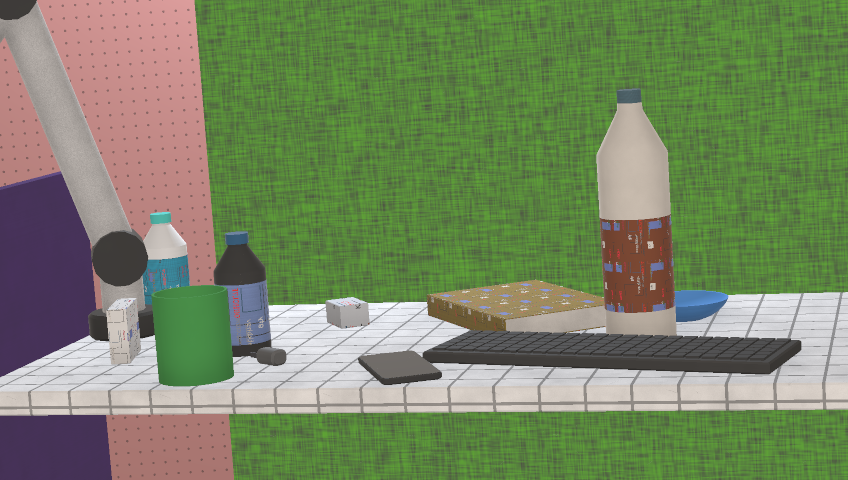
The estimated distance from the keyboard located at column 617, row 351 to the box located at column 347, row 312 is 0.49 metres.
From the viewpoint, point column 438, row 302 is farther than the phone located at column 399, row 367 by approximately 0.34 metres.
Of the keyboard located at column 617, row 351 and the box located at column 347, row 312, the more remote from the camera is the box.
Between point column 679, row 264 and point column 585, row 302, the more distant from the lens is point column 679, row 264.
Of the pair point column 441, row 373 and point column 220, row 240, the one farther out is point column 220, row 240.
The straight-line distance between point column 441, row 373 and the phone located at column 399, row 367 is 0.06 metres.
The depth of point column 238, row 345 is 2.40 metres.
